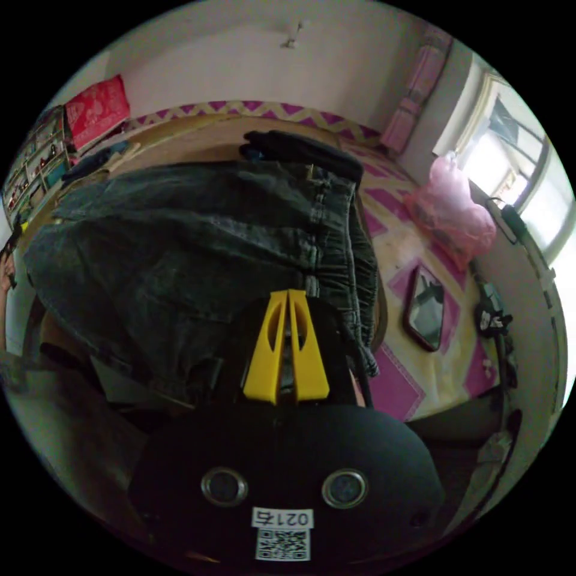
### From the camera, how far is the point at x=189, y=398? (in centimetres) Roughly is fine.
About 16 cm

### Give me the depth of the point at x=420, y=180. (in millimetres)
About 1015 mm

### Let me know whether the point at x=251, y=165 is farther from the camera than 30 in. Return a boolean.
False

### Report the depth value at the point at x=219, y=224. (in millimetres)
About 263 mm

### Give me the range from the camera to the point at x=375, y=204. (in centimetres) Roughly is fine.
About 52 cm

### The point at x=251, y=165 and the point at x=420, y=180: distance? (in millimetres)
About 1511 mm

